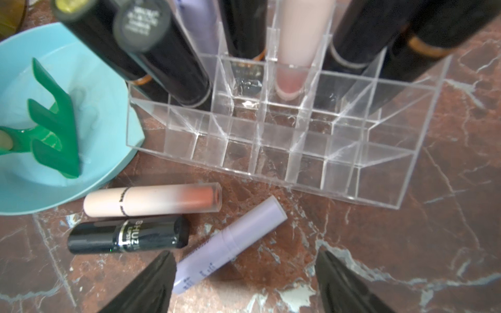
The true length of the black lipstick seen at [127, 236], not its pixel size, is 7.8cm.
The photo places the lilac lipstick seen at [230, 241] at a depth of 10.8cm.
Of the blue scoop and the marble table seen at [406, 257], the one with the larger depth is the blue scoop.
